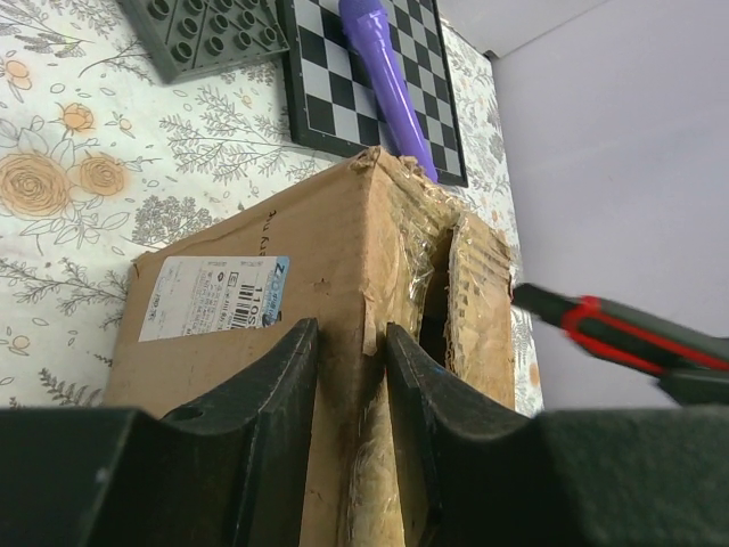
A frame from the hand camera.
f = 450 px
**Question:** In gripper-forward terms, how far away is the box at pixel (x=383, y=250) from the tips?
[a] 5cm
[b] 2cm
[c] 10cm
**Answer:** b

**Question:** How far should the hand move laterally to line up with the red-and-black utility knife at pixel (x=687, y=359)?
[a] left 18cm
[b] right 18cm
**Answer:** b

**Question:** how far away is the red-and-black utility knife at pixel (x=687, y=359) from the camera in this shot
[a] 5cm
[b] 14cm
[c] 9cm
[d] 23cm
**Answer:** d

**Question:** Horizontal alignment with the box at pixel (x=383, y=250) requires moving which way, left or right?
[a] right
[b] left
**Answer:** a

